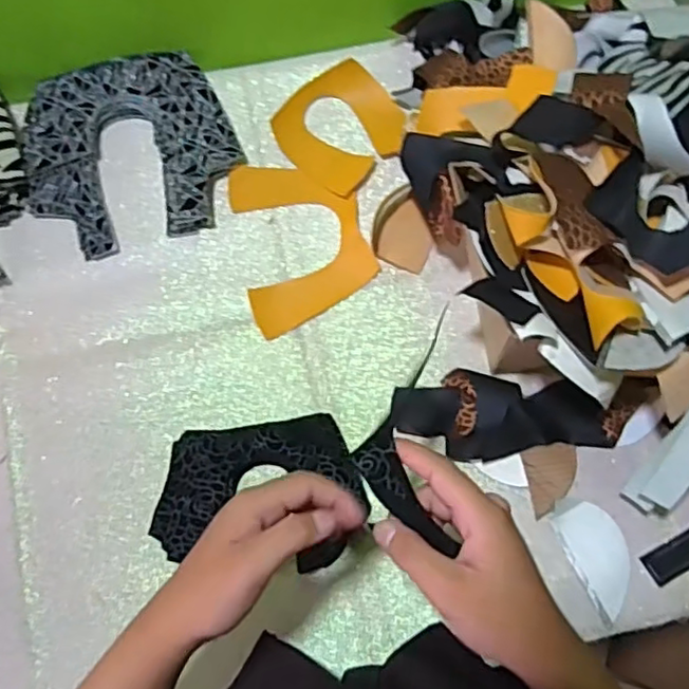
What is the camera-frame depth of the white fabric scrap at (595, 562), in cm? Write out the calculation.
Edge pixels: (557, 507), (619, 615)
Physical size across the line of sight ≈ 10.2 cm
Apparent size = √((619 − 557)² + (615 − 507)²) = 125 px
Focal length ≈ 670 px
Depth = focal length × physical size ÷ apparent size = 670 × 10.2 ÷ 125 = 54.7 cm
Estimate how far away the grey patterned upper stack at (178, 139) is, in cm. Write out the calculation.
Edge pixels: (28, 207), (241, 146)
Physical size across the line of sight ≈ 21.1 cm
Apparent size = √((241 − 28)² + (207 − 146)²) = 222 px
Depth = focal length × physical size ÷ apparent size = 670 × 21.1 ÷ 222 = 63.7 cm
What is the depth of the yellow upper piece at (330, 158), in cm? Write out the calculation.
Edge pixels: (296, 167), (384, 88)
Physical size across the line of sight ≈ 11.6 cm
Apparent size = √((384 − 296)² + (167 − 88)²) = 118 px
Depth = focal length × physical size ÷ apparent size = 670 × 11.6 ÷ 118 = 65.9 cm
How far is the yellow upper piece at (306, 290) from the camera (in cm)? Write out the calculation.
Edge pixels: (241, 166), (295, 329)
Physical size across the line of sight ≈ 16.0 cm
Apparent size = √((295 − 241)² + (329 − 166)²) = 172 px
Depth = focal length × physical size ÷ apparent size = 670 × 16.0 ÷ 172 = 62.3 cm
